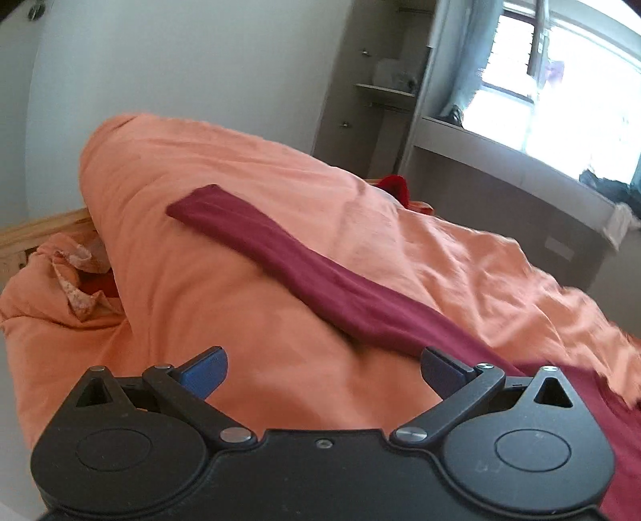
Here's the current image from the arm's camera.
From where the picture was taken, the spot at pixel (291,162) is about 0.57 m away.
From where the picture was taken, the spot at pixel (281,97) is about 1.36 m away.
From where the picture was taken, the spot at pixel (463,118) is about 1.55 m away.
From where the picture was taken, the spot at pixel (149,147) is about 0.35 m away.
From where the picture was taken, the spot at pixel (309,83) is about 1.43 m away.
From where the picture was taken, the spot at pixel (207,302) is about 0.19 m away.
